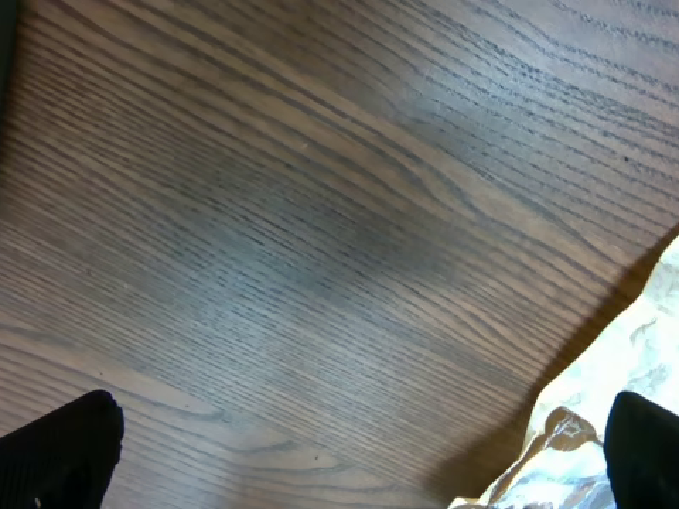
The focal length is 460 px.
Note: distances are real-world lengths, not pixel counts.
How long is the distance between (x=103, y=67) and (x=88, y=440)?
146 millimetres

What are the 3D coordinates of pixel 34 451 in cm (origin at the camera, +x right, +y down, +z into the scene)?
(-4.5, 2.9, 6.8)

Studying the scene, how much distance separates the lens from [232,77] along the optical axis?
17.2 centimetres

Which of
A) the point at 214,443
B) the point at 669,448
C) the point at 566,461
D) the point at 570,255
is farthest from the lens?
the point at 214,443

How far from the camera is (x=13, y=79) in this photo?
0.587 ft

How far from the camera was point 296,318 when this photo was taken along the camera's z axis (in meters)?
0.21

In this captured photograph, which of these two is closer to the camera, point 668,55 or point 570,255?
point 668,55

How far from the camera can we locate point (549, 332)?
8.02 inches

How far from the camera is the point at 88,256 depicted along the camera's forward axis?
0.21 meters

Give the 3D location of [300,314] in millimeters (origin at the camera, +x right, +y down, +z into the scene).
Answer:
(-17, 27, 210)

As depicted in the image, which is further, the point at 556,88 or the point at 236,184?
the point at 236,184

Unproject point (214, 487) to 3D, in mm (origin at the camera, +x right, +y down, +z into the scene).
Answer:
(-70, 131, 259)

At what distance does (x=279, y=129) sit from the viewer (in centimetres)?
17.8

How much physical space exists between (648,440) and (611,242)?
12.8cm

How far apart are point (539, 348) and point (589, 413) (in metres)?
0.04

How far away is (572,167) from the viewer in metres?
0.17

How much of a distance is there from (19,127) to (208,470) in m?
0.19

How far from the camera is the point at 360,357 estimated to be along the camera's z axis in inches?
8.52

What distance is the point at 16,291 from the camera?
21.7cm

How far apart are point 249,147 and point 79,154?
2.75 inches

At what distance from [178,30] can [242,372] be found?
151 mm

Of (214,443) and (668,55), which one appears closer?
(668,55)

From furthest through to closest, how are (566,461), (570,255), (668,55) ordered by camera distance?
(566,461)
(570,255)
(668,55)
